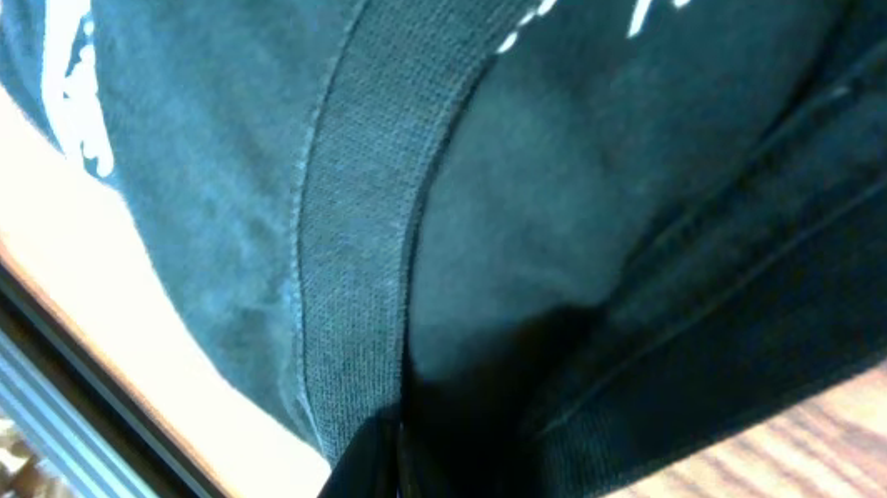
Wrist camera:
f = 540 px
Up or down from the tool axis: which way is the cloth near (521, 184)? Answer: Up
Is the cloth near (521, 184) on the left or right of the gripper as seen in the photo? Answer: Right
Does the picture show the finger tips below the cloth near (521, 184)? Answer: Yes
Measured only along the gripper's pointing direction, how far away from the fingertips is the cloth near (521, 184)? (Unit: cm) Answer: About 1.3 cm
